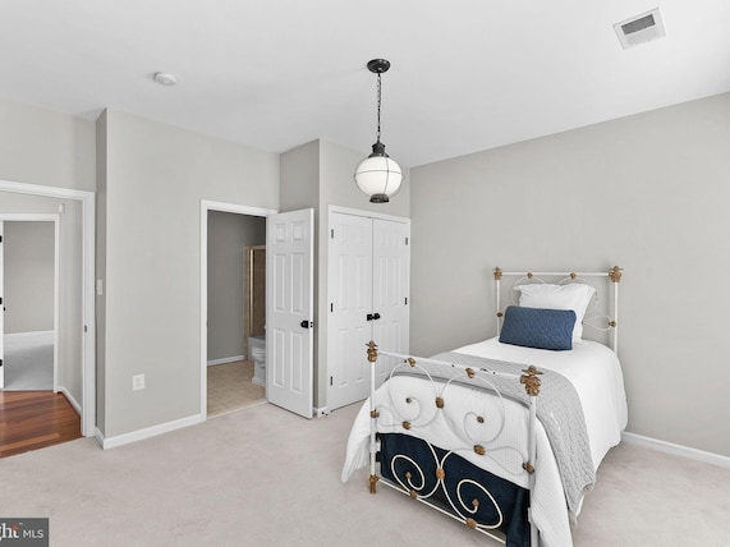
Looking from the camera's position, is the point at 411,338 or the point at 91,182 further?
the point at 411,338

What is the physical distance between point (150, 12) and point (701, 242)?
155 inches

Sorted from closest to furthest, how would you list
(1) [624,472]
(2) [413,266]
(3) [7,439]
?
(1) [624,472] < (3) [7,439] < (2) [413,266]

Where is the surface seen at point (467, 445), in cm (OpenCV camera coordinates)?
(55, 93, 209)

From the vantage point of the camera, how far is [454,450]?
214cm

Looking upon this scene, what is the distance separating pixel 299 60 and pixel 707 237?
3.21m

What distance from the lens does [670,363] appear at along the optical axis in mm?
3061

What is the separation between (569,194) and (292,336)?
3.00m

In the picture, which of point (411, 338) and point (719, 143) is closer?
point (719, 143)

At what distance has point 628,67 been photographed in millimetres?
2531

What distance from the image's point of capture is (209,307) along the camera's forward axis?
5.85 metres

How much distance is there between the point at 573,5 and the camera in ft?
6.38

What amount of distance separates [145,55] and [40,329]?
7210mm

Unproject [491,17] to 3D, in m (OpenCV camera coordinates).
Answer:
(0.67, -1.35, 2.04)

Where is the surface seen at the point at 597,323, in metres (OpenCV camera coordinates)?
(2.05, 0.45, 3.41)

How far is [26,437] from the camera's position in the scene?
10.8 feet

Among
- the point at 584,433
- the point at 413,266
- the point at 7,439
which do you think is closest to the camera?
the point at 584,433

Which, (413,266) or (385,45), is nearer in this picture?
(385,45)

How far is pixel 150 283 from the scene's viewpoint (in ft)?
11.1

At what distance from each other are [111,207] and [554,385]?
348 cm

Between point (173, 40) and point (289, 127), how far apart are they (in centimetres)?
136

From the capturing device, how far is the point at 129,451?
3.08 meters

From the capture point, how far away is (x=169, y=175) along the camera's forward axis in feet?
11.5
